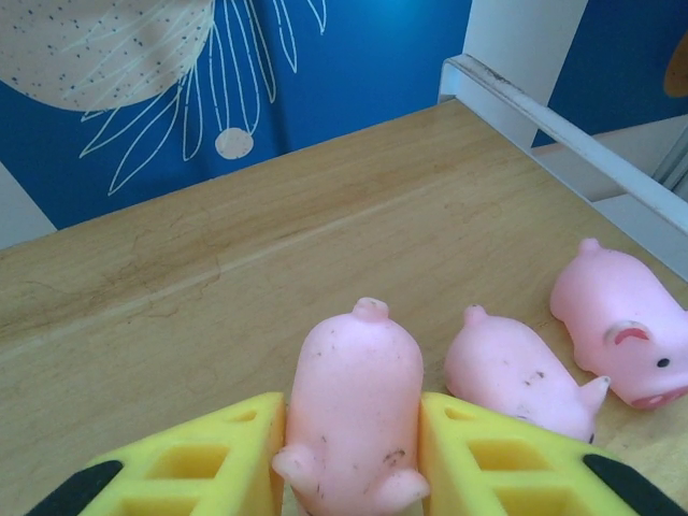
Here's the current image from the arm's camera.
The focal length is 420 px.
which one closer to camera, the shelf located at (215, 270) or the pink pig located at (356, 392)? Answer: the pink pig
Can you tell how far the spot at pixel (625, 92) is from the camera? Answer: 501 mm
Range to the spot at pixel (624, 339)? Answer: 114 mm
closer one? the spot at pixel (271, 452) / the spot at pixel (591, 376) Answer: the spot at pixel (271, 452)
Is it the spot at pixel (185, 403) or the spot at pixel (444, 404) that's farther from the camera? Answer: the spot at pixel (185, 403)
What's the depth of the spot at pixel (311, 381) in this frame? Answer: 87 mm
